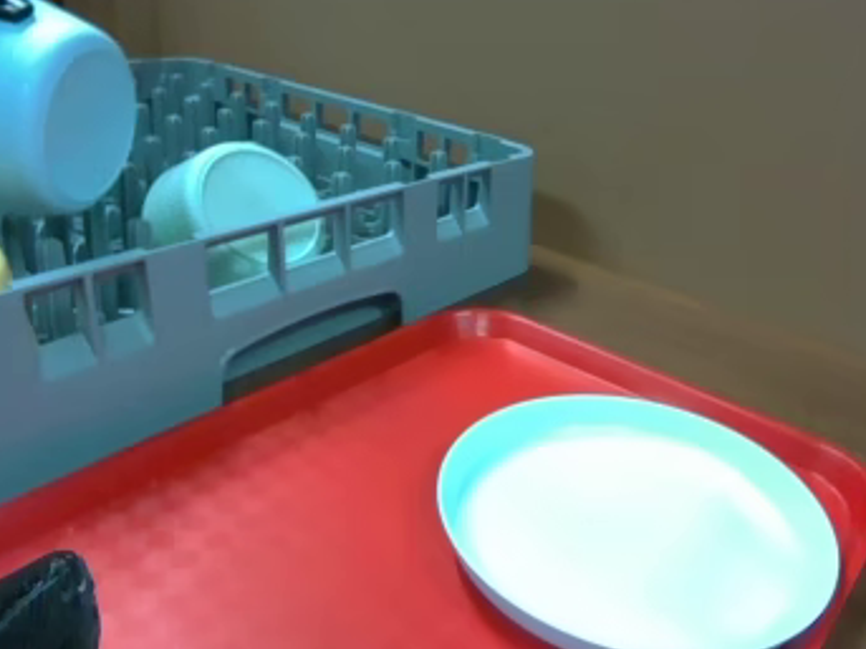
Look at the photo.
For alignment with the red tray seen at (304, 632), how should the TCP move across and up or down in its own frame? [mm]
Left: 74 millimeters; down: 184 millimeters.
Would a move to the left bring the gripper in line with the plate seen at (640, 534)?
Nope.
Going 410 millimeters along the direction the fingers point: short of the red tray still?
Nope.
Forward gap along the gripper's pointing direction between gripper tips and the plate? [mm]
Approximately 235 millimeters.
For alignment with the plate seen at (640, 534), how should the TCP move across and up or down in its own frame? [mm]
Right: 70 millimeters; down: 195 millimeters.
